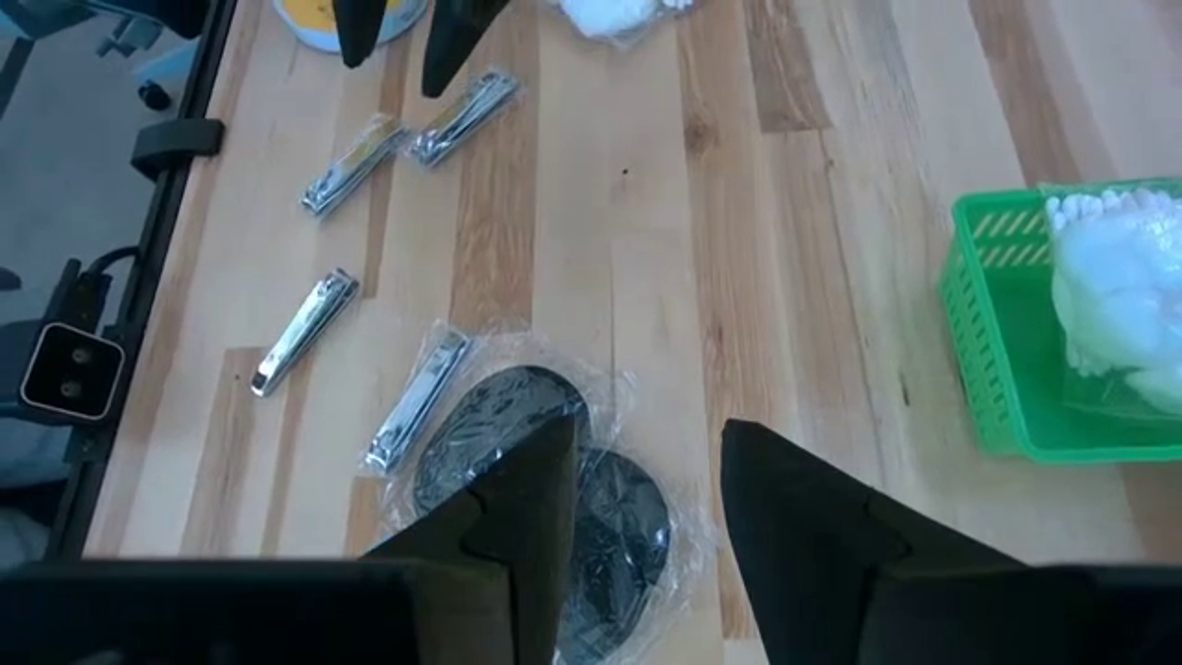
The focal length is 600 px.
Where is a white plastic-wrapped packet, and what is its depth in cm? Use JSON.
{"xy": [1118, 222], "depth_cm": 22.5}
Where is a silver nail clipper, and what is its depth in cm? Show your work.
Location: (335, 289)
Edges: (252, 388), (348, 274)
Size in pixels = √((348 - 252)² + (388 - 274)²) = 149 px
True size ≈ 7.9 cm
Depth = focal length × true size / size in pixels = 600 × 7.9 / 149 = 31.8 cm
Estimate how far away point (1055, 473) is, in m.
0.26
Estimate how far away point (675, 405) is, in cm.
29.5
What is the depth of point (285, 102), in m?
0.40
